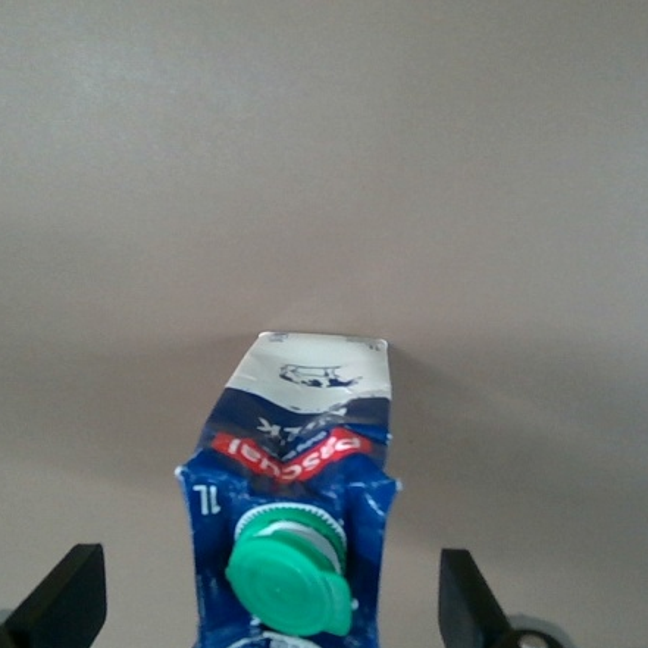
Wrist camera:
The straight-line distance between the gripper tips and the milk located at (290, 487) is 2.2 centimeters.
